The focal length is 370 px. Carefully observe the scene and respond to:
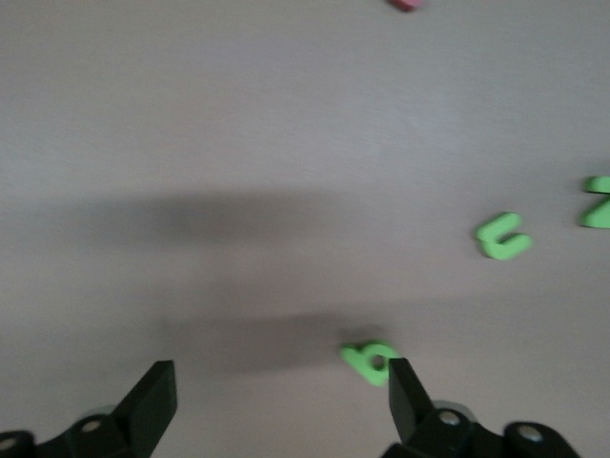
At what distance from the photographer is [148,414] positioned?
122mm

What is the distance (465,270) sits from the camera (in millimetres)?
220

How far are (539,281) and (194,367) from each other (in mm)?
217

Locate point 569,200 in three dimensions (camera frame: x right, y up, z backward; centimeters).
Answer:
(15.4, 1.7, -21.4)

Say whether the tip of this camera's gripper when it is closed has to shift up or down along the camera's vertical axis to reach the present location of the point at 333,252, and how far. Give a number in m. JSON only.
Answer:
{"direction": "up", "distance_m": 0.047}

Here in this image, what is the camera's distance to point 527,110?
20.7cm

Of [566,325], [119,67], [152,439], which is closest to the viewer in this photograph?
[152,439]

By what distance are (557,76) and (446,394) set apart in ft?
0.65

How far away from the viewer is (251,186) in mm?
212

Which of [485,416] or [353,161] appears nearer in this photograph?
[353,161]

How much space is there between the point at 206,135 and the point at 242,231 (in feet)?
0.19

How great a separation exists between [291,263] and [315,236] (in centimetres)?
2.2

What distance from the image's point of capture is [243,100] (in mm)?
205

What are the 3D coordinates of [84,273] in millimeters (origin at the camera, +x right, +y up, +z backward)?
(-133, -25, -218)

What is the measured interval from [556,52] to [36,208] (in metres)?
0.31

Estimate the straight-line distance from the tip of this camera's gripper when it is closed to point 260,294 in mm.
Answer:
63

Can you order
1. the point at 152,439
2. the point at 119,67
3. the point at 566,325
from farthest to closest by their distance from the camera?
the point at 566,325 → the point at 119,67 → the point at 152,439

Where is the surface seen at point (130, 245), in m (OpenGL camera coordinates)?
(-0.104, -0.009, -0.216)

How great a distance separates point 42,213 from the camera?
213 millimetres

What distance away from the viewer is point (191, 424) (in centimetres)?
23.2

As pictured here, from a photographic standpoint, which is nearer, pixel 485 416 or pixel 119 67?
pixel 119 67

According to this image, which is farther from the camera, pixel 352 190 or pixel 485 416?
pixel 485 416

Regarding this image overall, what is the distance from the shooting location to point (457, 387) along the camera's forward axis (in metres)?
0.23

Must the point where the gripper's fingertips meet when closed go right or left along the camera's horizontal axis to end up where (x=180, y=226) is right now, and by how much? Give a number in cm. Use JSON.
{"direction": "left", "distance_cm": 6.3}

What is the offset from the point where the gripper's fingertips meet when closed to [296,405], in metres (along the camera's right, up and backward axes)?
(0.004, -0.050, -0.067)

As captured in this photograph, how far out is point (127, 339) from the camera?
0.735 feet

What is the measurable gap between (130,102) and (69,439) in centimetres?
16.9
